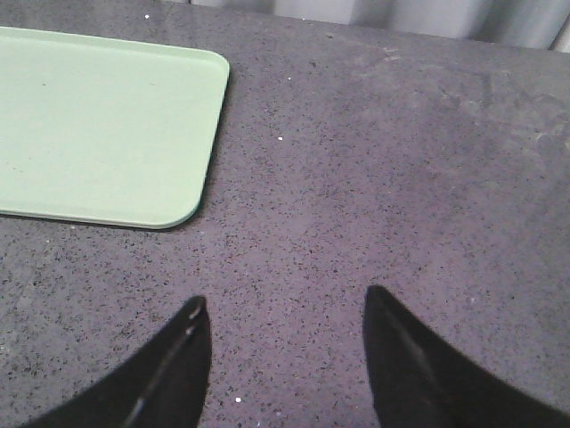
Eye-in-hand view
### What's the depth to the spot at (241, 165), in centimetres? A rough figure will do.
Approximately 43 centimetres.

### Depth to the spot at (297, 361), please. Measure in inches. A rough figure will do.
Approximately 12 inches.

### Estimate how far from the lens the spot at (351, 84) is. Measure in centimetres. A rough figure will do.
Approximately 54 centimetres.

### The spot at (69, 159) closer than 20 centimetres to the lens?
No.

